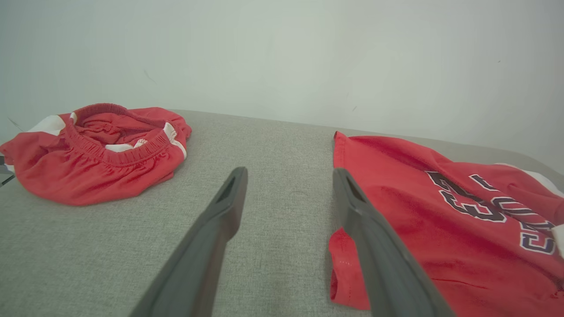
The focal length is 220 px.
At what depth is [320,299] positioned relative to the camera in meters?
0.170

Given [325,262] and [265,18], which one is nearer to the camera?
[325,262]

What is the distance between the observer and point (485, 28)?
520 millimetres

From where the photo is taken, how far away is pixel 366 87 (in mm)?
592

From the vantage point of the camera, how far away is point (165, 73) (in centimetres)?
55.3

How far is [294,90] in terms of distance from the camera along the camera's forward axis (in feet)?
1.936

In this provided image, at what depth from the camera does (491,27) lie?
519mm

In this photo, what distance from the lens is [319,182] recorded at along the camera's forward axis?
27.5 cm

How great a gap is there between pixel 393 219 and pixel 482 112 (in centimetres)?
71.1

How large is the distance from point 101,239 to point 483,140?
1007 millimetres

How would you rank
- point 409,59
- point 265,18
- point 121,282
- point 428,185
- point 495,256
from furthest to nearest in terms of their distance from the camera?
point 409,59 → point 265,18 → point 428,185 → point 495,256 → point 121,282

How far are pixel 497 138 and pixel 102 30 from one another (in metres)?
1.218

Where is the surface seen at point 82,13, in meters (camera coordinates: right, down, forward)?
(-0.472, -0.361, 0.470)

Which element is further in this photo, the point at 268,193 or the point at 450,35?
the point at 450,35

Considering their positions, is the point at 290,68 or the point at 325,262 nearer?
the point at 325,262

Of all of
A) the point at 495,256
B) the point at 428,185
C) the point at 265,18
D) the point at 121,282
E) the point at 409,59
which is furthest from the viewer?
the point at 409,59

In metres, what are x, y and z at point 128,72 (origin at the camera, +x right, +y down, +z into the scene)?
(-0.404, -0.246, 0.547)

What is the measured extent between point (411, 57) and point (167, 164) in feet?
2.105

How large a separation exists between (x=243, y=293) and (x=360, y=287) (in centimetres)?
9.3

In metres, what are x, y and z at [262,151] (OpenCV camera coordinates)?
(-0.028, -0.022, 0.321)

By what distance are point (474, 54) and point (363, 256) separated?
77.6 cm

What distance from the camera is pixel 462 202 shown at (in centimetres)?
27.1

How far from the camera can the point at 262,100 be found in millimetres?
603
